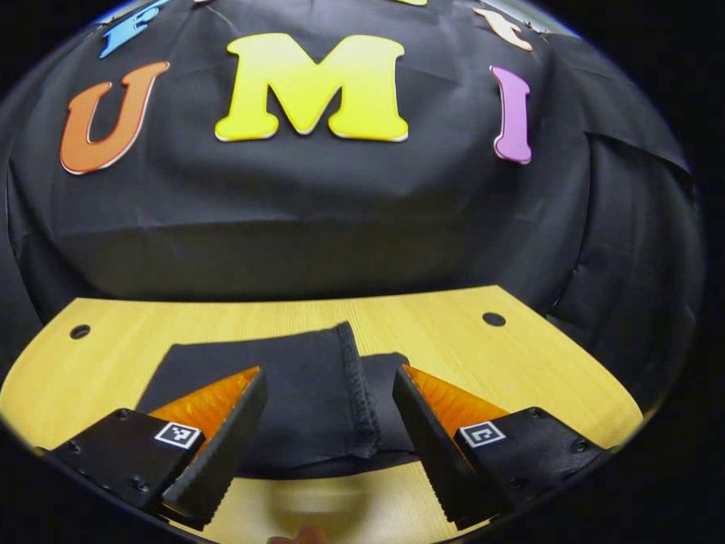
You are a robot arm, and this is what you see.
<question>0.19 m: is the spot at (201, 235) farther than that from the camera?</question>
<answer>yes</answer>
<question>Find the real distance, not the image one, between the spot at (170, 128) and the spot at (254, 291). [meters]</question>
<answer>0.396 m</answer>
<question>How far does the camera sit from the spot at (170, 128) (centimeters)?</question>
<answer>28.9 cm</answer>
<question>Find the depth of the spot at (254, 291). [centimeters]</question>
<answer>46.5 cm</answer>
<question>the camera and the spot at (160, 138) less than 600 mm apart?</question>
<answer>yes</answer>
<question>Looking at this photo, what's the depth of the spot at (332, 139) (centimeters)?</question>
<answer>37.5 cm</answer>
